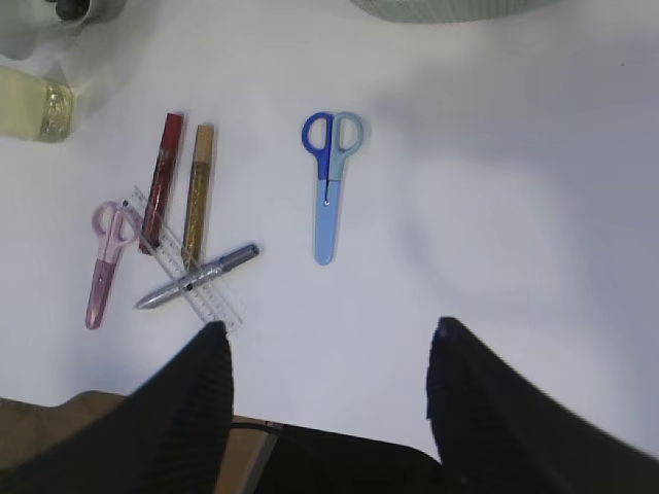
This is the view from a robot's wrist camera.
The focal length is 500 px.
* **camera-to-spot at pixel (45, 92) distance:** 47 centimetres
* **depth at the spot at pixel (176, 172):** 46 centimetres
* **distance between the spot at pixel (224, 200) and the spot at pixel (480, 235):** 22 centimetres
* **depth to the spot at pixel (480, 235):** 37 centimetres
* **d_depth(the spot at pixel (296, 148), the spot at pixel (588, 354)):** 8 centimetres
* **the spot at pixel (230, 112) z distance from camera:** 44 centimetres
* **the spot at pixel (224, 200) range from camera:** 44 centimetres
